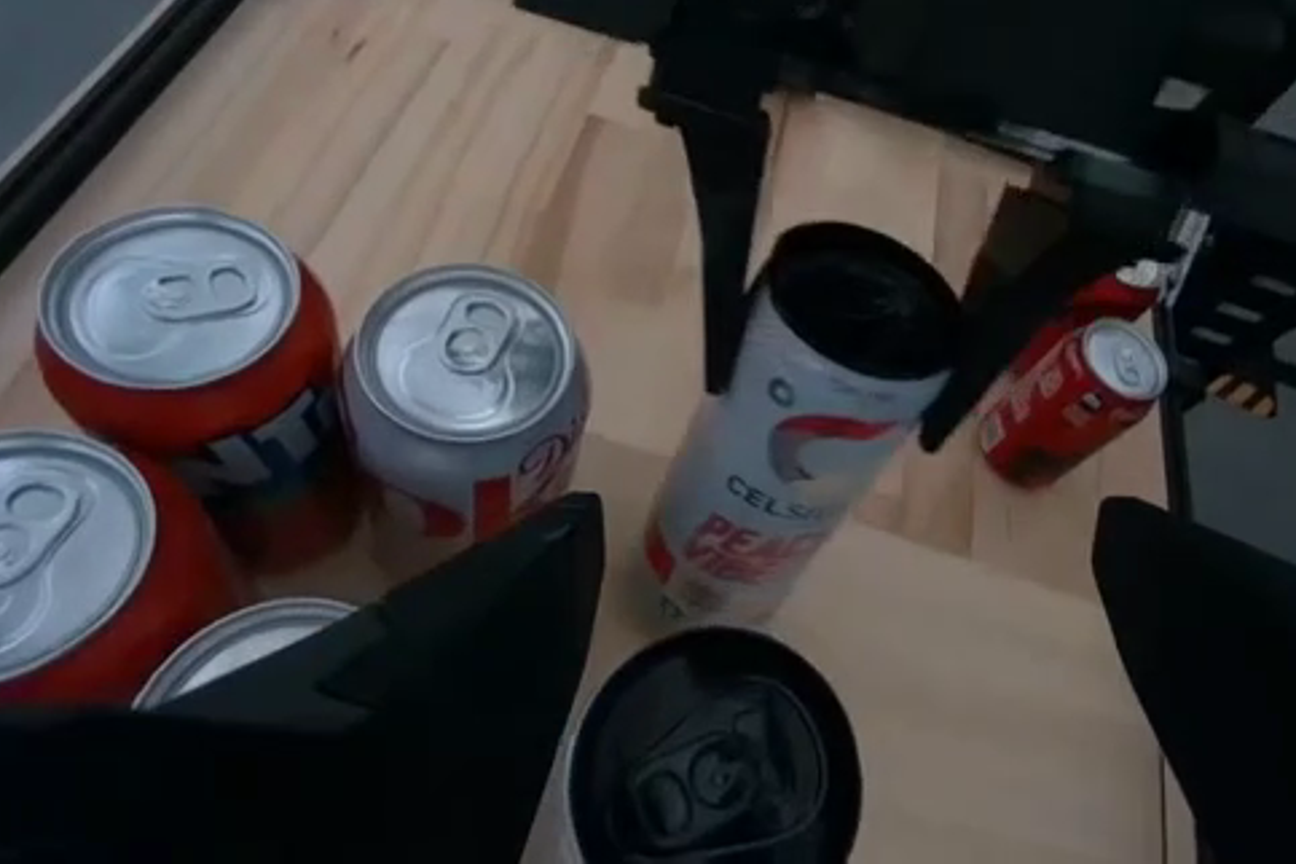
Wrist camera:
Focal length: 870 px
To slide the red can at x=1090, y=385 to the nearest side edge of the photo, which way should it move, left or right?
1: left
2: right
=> 2
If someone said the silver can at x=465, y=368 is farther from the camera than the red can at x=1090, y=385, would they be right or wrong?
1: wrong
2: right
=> 1
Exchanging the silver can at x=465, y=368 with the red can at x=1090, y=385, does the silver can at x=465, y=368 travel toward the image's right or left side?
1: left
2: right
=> 2
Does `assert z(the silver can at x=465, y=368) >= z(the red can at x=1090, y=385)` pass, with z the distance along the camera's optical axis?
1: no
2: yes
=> 1
